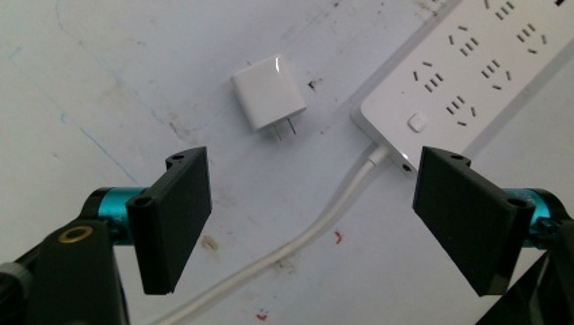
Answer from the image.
**What's the range from the camera to the point at (x=442, y=22) (cm)? No need to be exact.**
24cm

**I'd like the distance from the camera to the point at (x=368, y=213). Measure in cm. No need to be exact.**
26cm

**For this image, determine the depth of the point at (x=121, y=65). Measure in cm. No need to be exact.**
25cm

**Estimate depth: the point at (x=538, y=54). Measure in cm. No need to be exact.**
25cm

**Any idea how far the point at (x=540, y=15) is from the point at (x=368, y=213) (cm)? No need to be exact.**
22cm

**What's the depth to the point at (x=218, y=179) (cm)? No need to be exact.**
26cm

